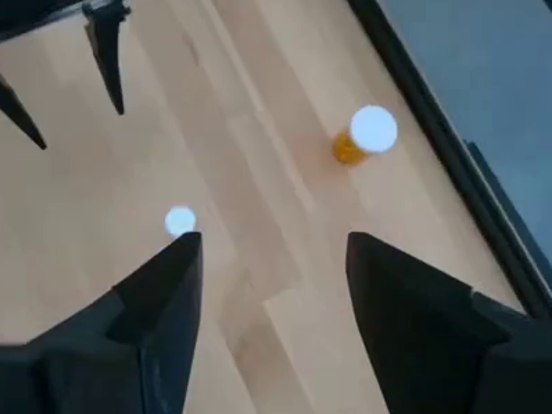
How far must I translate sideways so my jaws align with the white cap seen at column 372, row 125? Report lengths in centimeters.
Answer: right by 12.6 cm
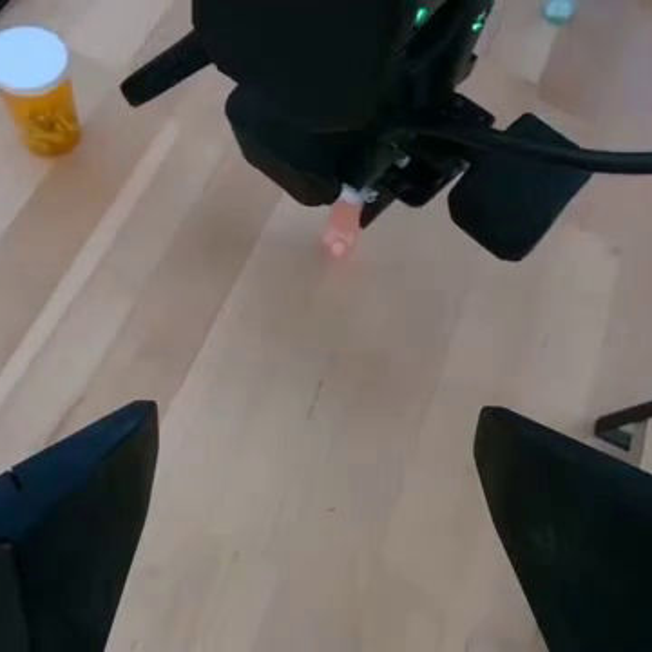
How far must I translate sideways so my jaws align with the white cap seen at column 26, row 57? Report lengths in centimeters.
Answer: left by 14.7 cm
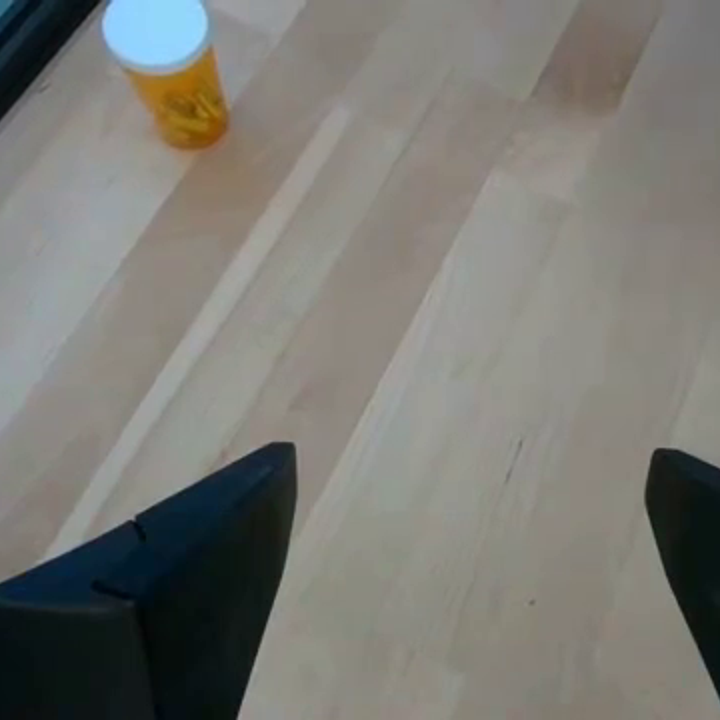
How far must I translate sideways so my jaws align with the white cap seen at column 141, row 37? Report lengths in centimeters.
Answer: left by 13.2 cm
